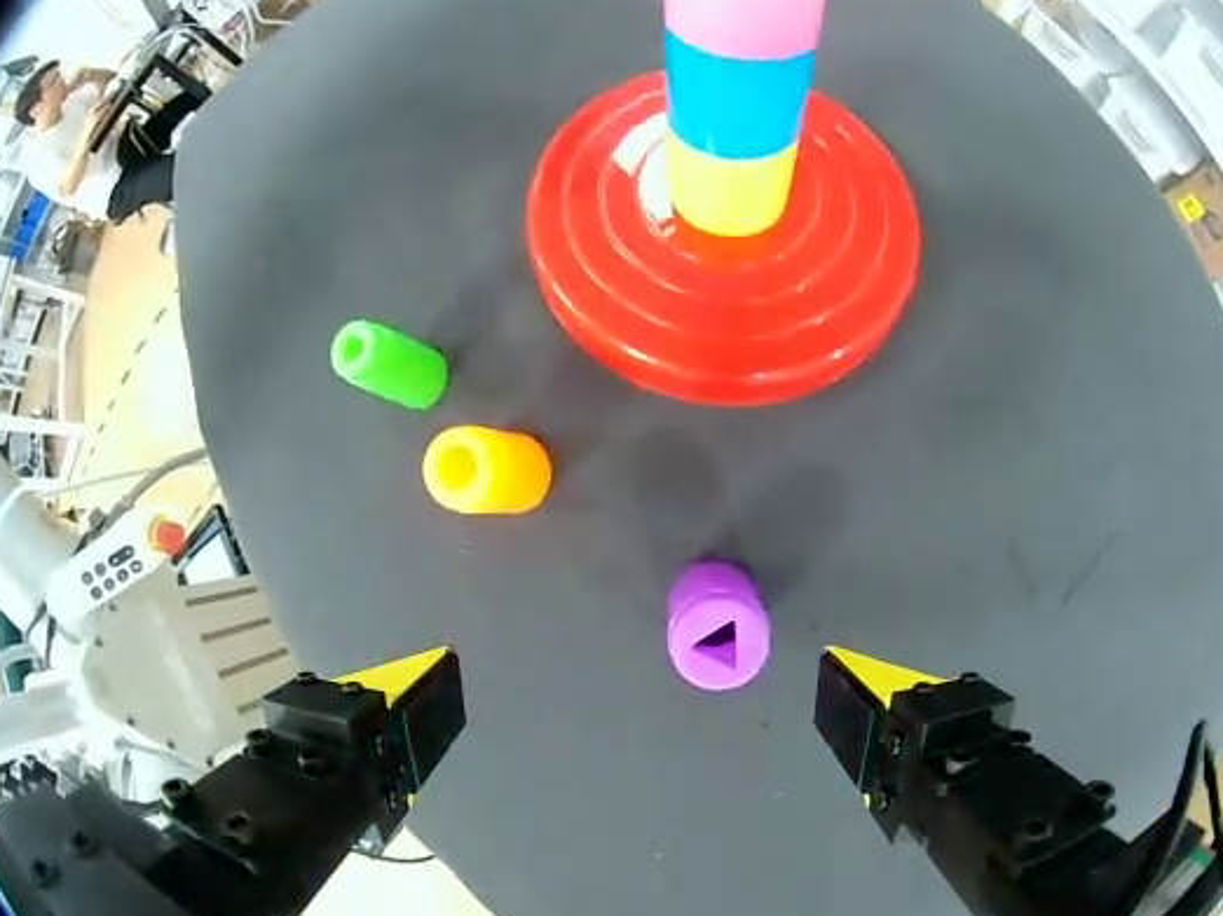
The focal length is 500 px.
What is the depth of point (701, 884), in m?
0.188
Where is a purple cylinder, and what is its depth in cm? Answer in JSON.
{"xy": [718, 617], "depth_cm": 13.9}
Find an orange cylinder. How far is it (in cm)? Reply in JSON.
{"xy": [479, 469], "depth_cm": 14.8}
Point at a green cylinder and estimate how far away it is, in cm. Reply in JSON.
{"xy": [373, 357], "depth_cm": 15.5}
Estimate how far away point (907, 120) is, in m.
0.189
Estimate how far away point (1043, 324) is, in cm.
18.1
